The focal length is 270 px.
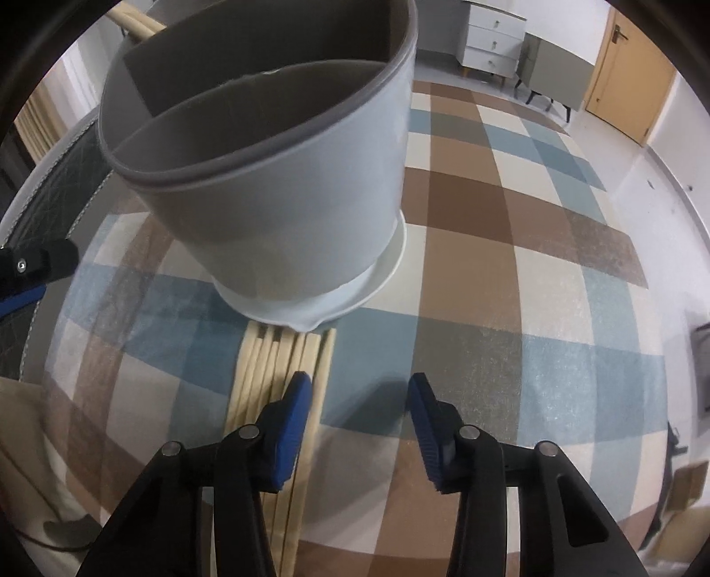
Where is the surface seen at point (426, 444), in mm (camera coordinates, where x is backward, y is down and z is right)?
(-82, 45, 22)

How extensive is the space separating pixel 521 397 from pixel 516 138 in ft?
0.89

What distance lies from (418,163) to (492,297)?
124 millimetres

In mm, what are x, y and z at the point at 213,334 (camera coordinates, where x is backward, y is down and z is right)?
(-138, 15, -84)

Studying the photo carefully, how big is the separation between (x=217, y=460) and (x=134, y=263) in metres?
0.19

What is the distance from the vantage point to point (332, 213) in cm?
7.4

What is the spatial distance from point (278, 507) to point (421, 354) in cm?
10.4

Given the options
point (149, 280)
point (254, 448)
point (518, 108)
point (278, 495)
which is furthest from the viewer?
point (518, 108)

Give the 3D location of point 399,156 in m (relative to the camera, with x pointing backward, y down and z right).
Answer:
(-0.078, -0.049, 0.012)

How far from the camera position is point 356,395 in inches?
4.87

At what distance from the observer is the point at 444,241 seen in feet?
0.52

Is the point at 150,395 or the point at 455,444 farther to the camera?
the point at 150,395

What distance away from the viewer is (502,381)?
0.406 ft

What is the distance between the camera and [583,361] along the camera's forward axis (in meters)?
0.12

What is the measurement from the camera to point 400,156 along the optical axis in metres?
0.08

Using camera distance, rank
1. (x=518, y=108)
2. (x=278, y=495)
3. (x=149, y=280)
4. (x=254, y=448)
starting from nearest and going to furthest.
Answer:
(x=254, y=448), (x=278, y=495), (x=149, y=280), (x=518, y=108)

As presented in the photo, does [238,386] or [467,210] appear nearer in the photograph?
[238,386]

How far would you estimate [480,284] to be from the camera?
0.15 meters

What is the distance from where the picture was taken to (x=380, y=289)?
146 mm

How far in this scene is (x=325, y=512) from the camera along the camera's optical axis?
100 millimetres

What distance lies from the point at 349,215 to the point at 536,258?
0.14 meters

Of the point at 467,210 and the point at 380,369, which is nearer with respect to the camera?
the point at 380,369

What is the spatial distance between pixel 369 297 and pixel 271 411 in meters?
0.07
